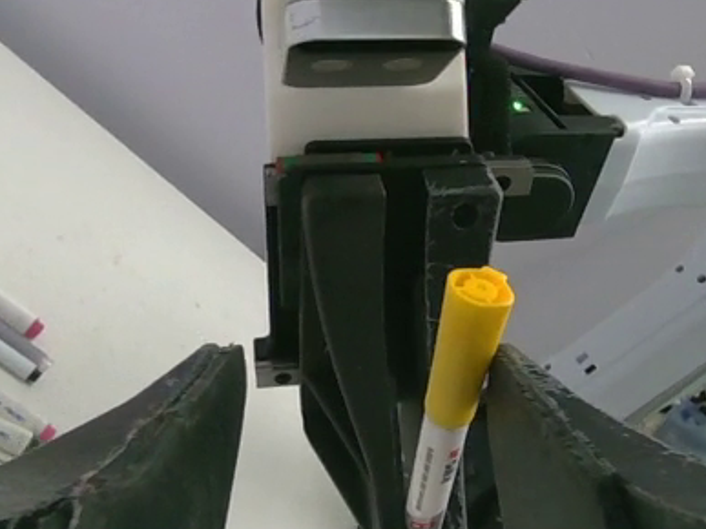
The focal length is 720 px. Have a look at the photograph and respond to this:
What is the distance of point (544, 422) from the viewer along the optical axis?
99mm

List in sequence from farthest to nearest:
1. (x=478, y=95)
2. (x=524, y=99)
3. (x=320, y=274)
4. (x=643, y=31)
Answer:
(x=643, y=31)
(x=524, y=99)
(x=478, y=95)
(x=320, y=274)

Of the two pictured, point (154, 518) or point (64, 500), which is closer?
point (64, 500)

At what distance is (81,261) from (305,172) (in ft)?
1.237

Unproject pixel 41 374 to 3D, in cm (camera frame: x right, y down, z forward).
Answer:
(-18.0, 6.4, 41.2)

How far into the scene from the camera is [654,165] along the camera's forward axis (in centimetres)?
32.5

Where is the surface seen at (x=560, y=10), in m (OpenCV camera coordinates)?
(0.195, -0.238, 0.667)

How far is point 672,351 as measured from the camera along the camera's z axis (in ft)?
1.471

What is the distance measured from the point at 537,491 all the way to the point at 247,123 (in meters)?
0.670

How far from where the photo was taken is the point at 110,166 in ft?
2.154

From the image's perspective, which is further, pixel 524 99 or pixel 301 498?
pixel 301 498

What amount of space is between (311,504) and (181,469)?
1.437ft

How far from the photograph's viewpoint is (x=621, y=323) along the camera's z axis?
1.547 ft

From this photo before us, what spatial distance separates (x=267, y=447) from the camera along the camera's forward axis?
52.6cm

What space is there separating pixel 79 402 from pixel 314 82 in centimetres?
31.1

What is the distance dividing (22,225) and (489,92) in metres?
0.370

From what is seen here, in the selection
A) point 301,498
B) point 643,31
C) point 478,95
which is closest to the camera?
point 478,95

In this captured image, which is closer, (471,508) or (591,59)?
(471,508)

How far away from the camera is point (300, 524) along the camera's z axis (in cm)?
49.0

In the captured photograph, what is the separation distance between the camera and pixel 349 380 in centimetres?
19.6

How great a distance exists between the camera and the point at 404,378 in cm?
20.3

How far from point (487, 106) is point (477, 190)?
0.092 m

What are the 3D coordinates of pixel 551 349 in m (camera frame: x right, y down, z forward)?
(0.232, 0.099, 0.832)
